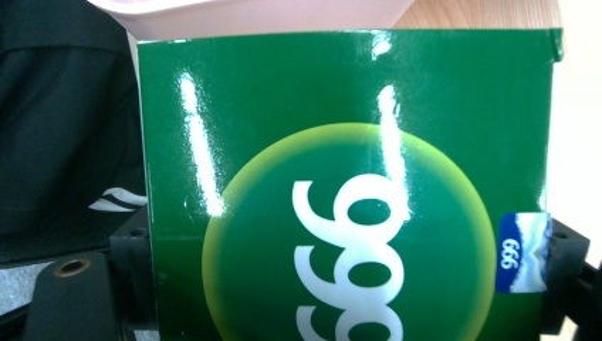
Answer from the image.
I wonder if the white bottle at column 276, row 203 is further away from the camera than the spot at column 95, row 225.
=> No white bottle in view, so I can't say.
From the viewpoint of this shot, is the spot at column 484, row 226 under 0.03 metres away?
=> no
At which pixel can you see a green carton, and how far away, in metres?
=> column 347, row 185, 0.062 metres
